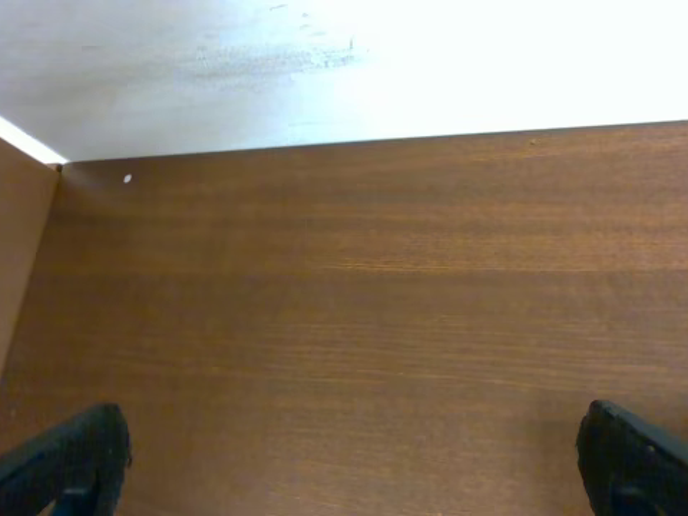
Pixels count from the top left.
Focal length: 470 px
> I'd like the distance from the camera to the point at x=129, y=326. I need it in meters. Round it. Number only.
0.50
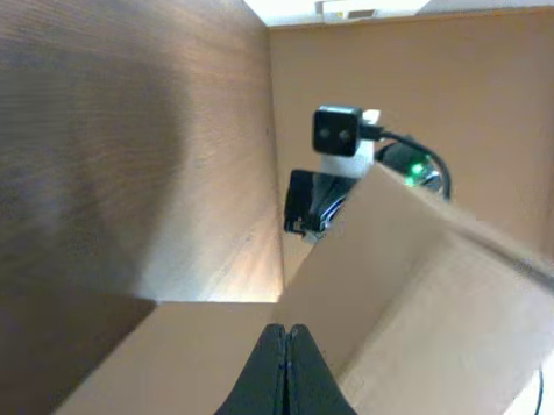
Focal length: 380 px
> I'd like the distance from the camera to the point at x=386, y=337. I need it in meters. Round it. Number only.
0.10
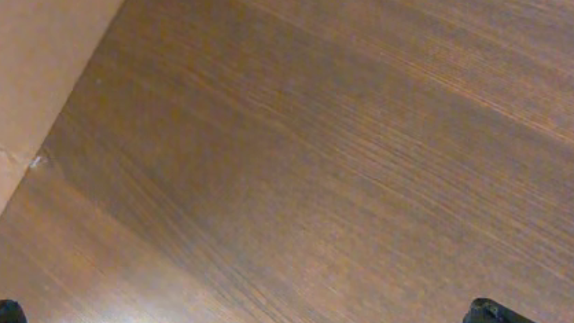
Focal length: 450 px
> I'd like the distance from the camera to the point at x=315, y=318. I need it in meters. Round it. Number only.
0.41
